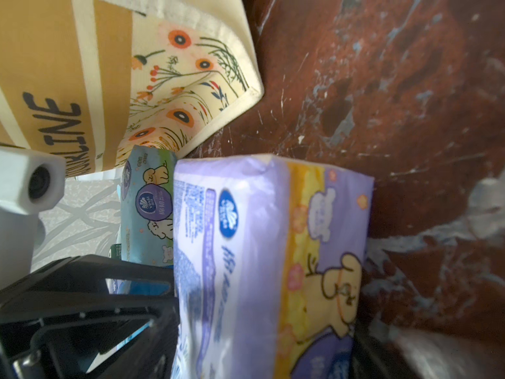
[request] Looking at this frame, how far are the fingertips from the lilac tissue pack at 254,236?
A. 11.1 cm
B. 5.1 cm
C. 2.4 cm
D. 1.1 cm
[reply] B
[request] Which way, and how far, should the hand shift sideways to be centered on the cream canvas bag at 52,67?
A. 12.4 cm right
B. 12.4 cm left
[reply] B
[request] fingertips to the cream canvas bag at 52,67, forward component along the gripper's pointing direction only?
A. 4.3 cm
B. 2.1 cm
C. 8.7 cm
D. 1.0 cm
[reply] C
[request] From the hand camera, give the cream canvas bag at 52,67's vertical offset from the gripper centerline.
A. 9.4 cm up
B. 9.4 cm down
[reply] A
